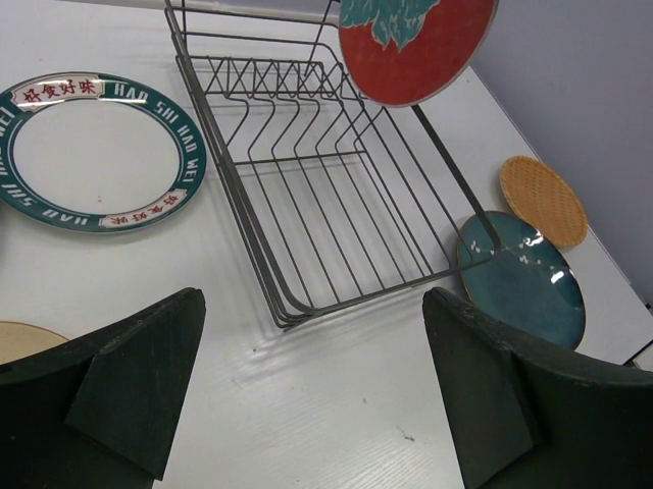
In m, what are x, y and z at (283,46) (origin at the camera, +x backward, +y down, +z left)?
(-0.606, -0.312, 0.071)

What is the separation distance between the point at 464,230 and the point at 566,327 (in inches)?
7.34

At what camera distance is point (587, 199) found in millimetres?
750

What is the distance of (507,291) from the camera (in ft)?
1.748

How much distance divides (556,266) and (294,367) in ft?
1.381

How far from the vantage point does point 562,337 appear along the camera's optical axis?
1.693 feet

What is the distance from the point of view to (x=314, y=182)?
0.497 metres

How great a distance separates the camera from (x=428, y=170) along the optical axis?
1.952 ft

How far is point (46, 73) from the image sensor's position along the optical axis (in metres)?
0.428

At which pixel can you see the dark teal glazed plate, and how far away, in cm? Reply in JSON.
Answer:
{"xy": [519, 274], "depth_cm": 55.8}

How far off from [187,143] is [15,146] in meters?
0.155

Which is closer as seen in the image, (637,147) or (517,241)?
(517,241)

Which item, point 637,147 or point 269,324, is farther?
point 637,147

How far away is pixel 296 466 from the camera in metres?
0.343

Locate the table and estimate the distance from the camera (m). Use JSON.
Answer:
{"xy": [338, 427], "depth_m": 0.373}

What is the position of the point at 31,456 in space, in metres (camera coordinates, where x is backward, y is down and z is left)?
(-0.065, 0.034, 0.049)

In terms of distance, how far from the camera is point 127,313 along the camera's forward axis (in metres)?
0.347

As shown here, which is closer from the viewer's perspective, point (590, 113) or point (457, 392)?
point (457, 392)

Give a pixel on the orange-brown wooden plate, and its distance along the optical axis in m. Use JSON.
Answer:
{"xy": [543, 199], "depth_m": 0.671}

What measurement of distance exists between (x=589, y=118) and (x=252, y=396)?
2.465ft
